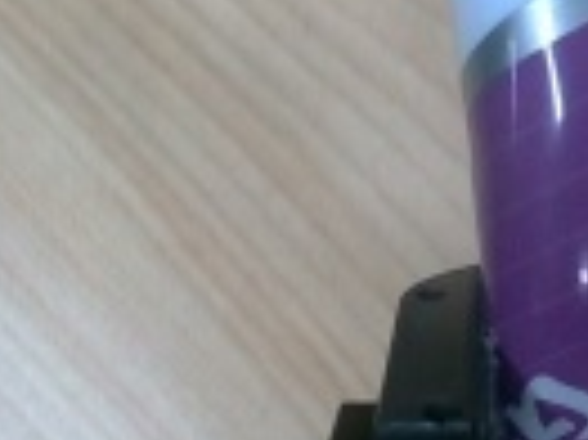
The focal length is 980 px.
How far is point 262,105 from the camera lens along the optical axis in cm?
20.3

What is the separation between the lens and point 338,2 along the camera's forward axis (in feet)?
0.679

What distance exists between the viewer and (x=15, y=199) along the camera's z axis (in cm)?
20.7

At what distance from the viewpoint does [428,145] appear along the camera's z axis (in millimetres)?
194

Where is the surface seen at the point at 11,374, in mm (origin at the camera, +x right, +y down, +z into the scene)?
(-52, 30, 196)

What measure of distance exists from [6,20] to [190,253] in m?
0.065

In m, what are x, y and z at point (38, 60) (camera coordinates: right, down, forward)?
(-0.050, -0.032, 0.215)

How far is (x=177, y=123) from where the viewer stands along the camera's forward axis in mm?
205

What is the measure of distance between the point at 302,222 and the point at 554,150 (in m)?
0.122

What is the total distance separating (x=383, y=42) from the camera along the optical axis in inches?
7.97

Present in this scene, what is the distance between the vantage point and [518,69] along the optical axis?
72 mm

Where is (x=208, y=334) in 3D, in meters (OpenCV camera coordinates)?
(-0.015, 0.022, 0.191)

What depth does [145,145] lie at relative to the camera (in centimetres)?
20.5

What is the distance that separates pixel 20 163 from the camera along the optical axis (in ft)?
0.686
